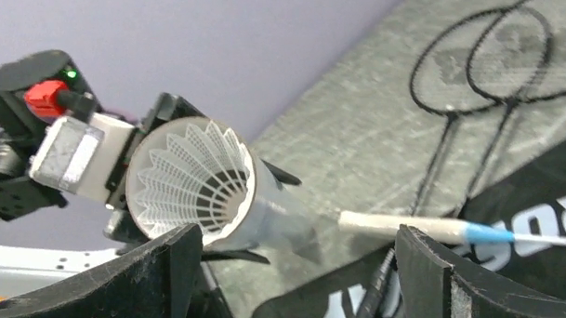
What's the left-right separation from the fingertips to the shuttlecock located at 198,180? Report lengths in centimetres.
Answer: Left by 5.5 centimetres
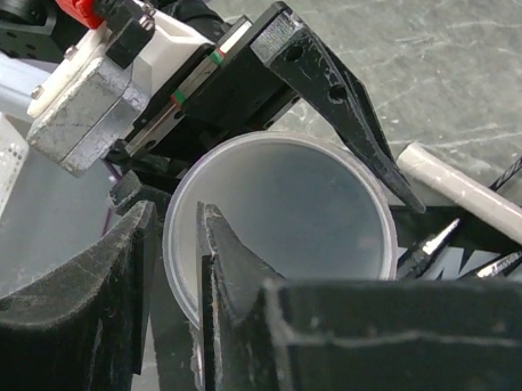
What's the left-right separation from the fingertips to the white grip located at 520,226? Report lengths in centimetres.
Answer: Right by 27.5 centimetres
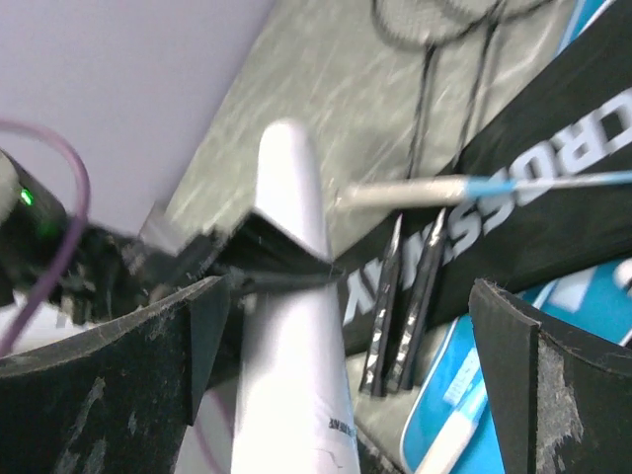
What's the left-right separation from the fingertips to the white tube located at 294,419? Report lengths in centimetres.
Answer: Left by 3.0 centimetres
